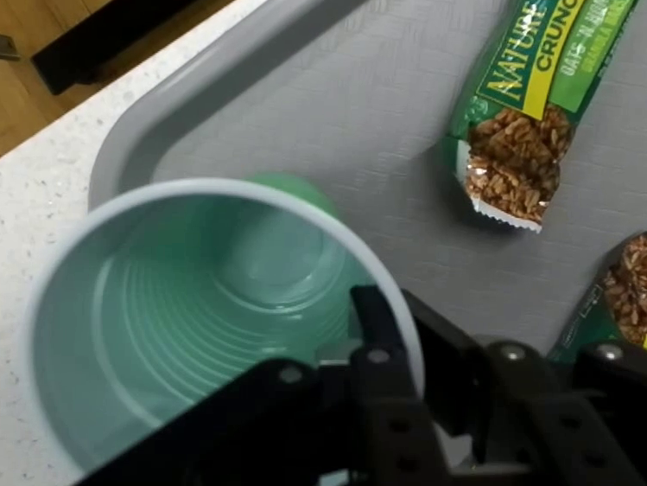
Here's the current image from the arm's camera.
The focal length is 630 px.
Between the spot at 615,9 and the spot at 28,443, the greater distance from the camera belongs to the spot at 28,443.
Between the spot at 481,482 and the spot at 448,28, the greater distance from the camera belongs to the spot at 448,28.
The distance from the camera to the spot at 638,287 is 25.0 centimetres.
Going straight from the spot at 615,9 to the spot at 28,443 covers 30.8 centimetres.
